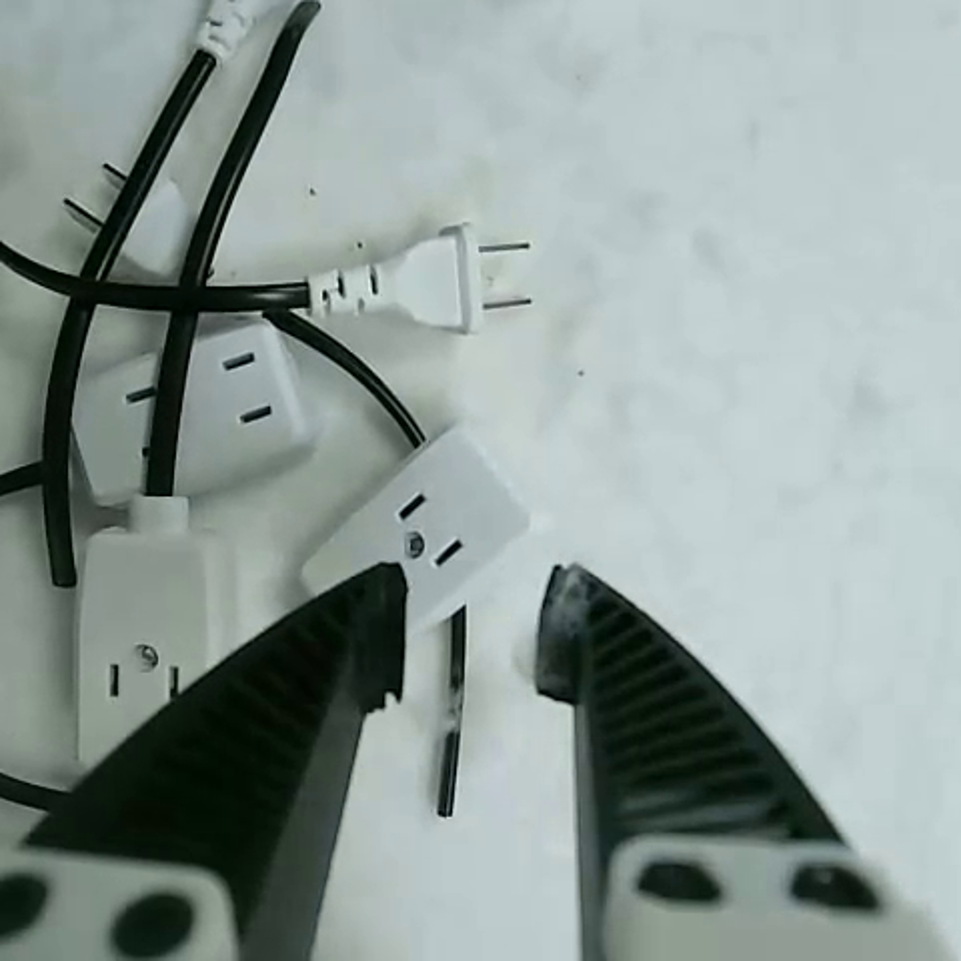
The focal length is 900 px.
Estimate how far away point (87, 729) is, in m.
0.177
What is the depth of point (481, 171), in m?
0.207
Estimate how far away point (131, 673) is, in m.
0.177
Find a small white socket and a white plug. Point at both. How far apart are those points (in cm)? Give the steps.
Small white socket: at (415, 519), depth ≈ 17.4 cm
White plug: at (407, 285), depth ≈ 18.8 cm
Gap across the image ≈ 4.8 cm
Depth gap = 18.8 − 17.4 = 1.4 cm
Distance = √(gap across the image² + depth gap²) = √(4.8² + 1.4²) = 5.0 cm
